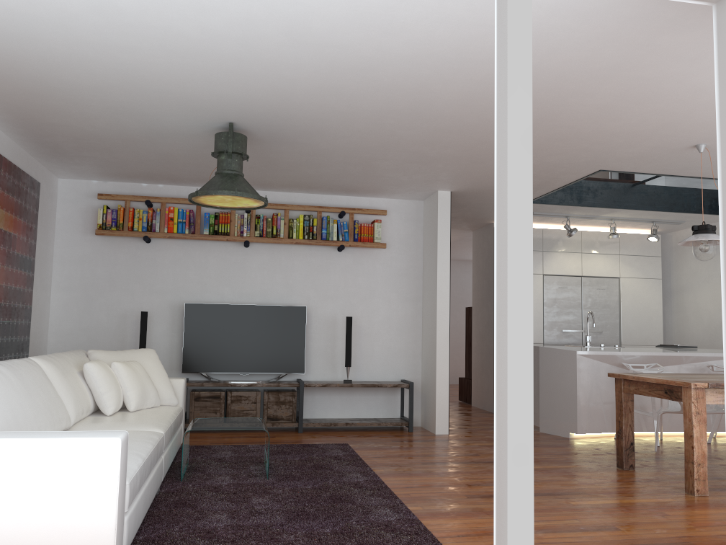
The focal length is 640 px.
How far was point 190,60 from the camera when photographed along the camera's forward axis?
11.7 feet

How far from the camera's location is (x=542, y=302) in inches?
332

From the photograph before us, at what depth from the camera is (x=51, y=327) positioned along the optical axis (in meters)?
6.37

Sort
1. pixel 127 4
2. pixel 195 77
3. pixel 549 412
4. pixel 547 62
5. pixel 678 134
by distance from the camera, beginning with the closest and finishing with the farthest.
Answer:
pixel 127 4 → pixel 547 62 → pixel 195 77 → pixel 678 134 → pixel 549 412

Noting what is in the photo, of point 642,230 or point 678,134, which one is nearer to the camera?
point 678,134

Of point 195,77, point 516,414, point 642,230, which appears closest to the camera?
point 516,414

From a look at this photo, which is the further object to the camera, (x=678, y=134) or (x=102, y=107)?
(x=678, y=134)

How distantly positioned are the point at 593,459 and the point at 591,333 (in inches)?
138

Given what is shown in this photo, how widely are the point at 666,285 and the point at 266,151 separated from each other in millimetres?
6466

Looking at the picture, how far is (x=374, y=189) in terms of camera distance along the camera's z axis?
6.69m

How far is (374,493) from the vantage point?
399cm

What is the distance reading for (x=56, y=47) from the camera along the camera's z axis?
344cm

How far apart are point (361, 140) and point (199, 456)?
2.77 m

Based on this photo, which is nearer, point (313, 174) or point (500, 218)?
point (500, 218)

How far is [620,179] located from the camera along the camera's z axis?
730cm

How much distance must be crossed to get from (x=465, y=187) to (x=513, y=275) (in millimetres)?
4635

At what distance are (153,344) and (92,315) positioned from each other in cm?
66

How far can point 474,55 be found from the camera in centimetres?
342

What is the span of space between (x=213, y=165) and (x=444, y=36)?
3196mm

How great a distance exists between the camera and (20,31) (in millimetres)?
3255

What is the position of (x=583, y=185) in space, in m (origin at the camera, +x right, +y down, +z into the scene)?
(2.54, -1.00, 7.34)

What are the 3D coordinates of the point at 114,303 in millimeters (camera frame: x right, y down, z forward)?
(-2524, 319, 6504)

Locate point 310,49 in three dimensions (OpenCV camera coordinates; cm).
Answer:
(-28, -118, 339)
